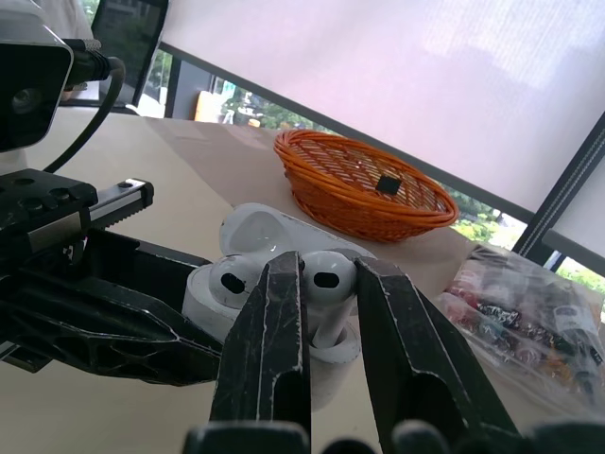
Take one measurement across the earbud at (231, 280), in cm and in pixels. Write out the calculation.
Real size ≈ 1.4 cm
Opposite edges: (220, 303), (243, 256)
Apparent size = √((243 − 220)² + (303 − 256)²) = 52 px
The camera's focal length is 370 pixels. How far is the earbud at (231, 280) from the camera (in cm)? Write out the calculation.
Depth = focal length × real size / apparent size = 370 × 1.4 / 52 = 10.0 cm
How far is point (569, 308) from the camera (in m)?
0.363
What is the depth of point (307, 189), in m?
0.456
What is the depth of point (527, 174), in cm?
73.1
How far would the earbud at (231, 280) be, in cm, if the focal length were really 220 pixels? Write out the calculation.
Depth = focal length × real size / apparent size = 220 × 1.4 / 52 = 5.9 cm
